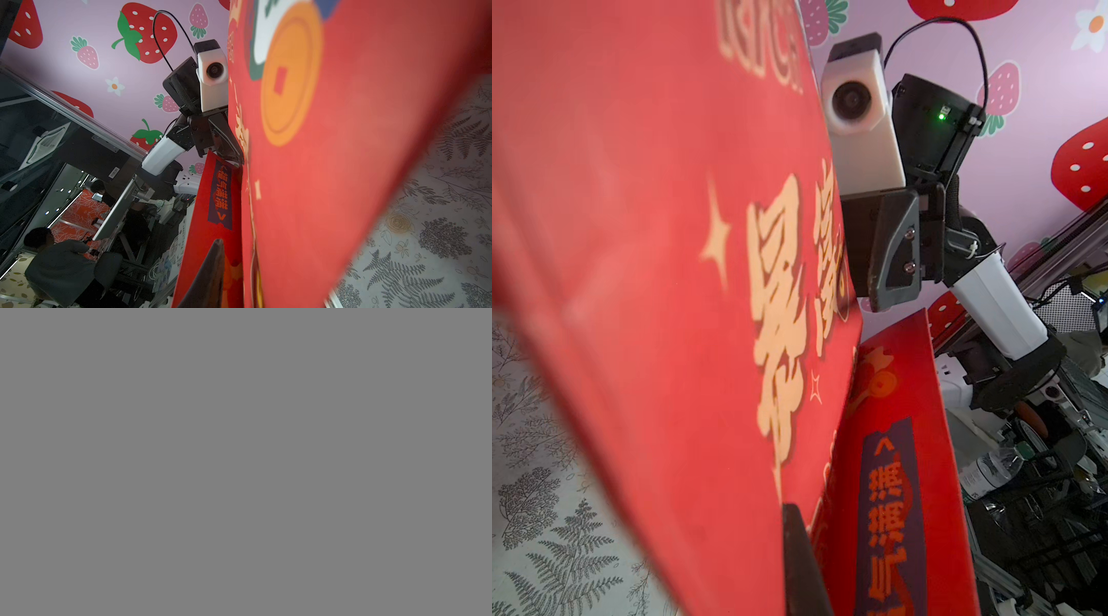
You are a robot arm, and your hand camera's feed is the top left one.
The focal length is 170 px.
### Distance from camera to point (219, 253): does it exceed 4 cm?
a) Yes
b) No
a

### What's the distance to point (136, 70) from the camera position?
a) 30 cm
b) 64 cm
b

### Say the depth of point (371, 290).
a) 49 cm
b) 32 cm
b

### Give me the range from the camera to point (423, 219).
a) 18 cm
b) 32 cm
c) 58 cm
b

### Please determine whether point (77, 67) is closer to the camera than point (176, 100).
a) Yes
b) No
b

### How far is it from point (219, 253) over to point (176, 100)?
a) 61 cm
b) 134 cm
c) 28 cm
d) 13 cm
c

